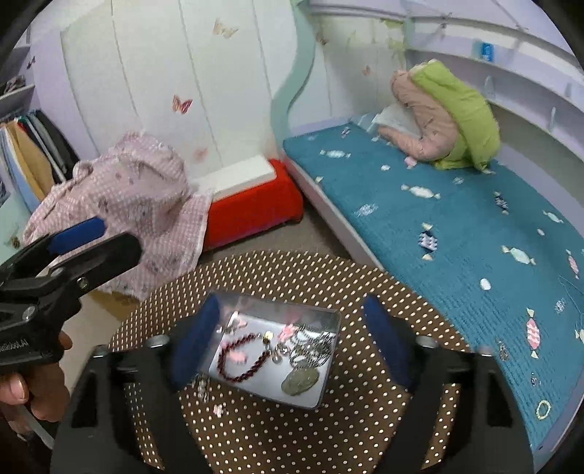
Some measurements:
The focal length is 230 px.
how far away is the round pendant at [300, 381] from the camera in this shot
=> Measured from the camera, the round pendant at [300, 381] is 205 mm away.
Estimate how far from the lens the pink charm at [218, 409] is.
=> The pink charm at [218, 409] is at a depth of 187 mm.
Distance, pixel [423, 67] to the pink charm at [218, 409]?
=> Straight-line distance, pixel [423, 67] to the pink charm at [218, 409]: 1429 mm.
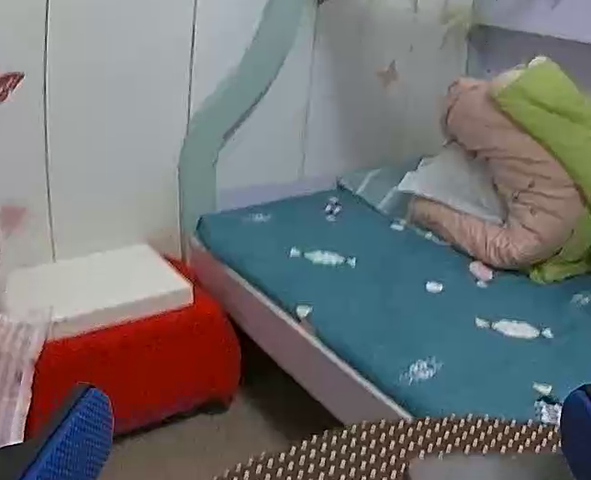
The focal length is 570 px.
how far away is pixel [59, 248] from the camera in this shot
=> Measured from the camera, pixel [59, 248] is 1415 mm away.
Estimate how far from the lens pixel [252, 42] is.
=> Pixel [252, 42] is at a depth of 1508 mm.
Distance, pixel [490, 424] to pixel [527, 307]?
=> Straight-line distance, pixel [490, 424] to pixel [527, 307]: 843 mm.
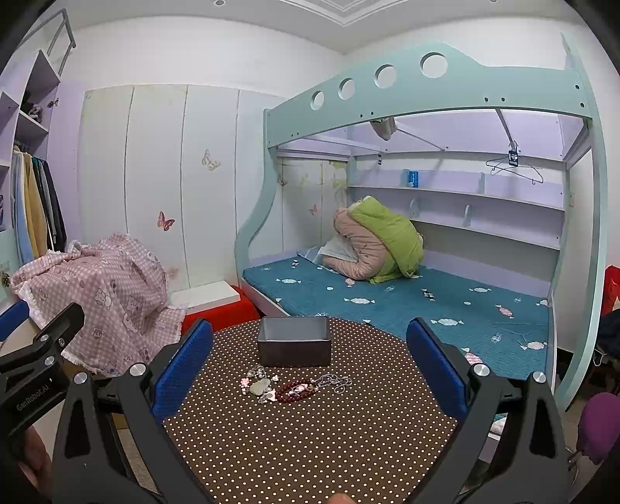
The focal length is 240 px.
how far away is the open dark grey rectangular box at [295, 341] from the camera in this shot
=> Measured from the camera, the open dark grey rectangular box at [295, 341] is 425 mm away.
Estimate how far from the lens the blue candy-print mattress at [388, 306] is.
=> The blue candy-print mattress at [388, 306] is at a depth of 1220 mm.
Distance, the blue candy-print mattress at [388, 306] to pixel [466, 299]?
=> Straight-line distance, the blue candy-print mattress at [388, 306] to pixel [466, 299]: 521 mm.
